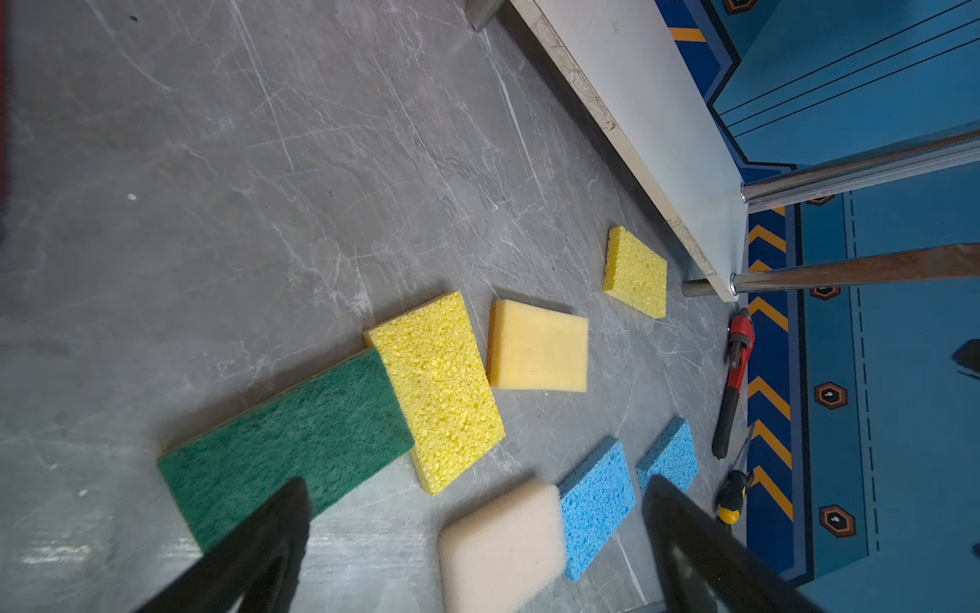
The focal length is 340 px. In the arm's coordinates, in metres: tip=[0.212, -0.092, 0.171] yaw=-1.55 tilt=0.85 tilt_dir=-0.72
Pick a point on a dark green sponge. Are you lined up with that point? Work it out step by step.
Dark green sponge: at (328, 432)
Spot straight below the gripper: (338, 415)
Gap right in the image ≈ -0.005 m
Gap up in the image ≈ -0.008 m
Image right, in the arm's axes = (cos(yaw), sin(yaw)) = (cos(-1.55), sin(-1.55)) = (0.021, -1.000)
Image up, in the arm's axes = (-sin(yaw), cos(yaw)) = (1.000, 0.021)
Move = gap right × image right + gap up × image up = -0.005 × (0.021, -1.000) + (-0.008) × (1.000, 0.021) = (-0.008, 0.005) m
New position = tip + move = (0.212, -0.092) + (-0.008, 0.005) = (0.204, -0.087) m
Length of the move = √((-0.008)² + 0.005²) = 0.009 m
Lined up (within 0.02 m)? 0.009 < 0.02, so yes
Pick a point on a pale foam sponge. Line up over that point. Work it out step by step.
Pale foam sponge: at (501, 550)
Spot straight below the gripper: (338, 415)
Gap right in the image ≈ 0.123 m
Gap up in the image ≈ -0.107 m
Image right, in the arm's axes = (cos(yaw), sin(yaw)) = (cos(-1.55), sin(-1.55)) = (0.021, -1.000)
Image up, in the arm's axes = (-sin(yaw), cos(yaw)) = (1.000, 0.021)
Move = gap right × image right + gap up × image up = 0.123 × (0.021, -1.000) + (-0.107) × (1.000, 0.021) = (-0.104, -0.125) m
New position = tip + move = (0.212, -0.092) + (-0.104, -0.125) = (0.108, -0.217) m
Length of the move = √((-0.104)² + (-0.125)²) = 0.163 m
Already lined up (within 0.02 m)? 0.163 ≥ 0.02, so no
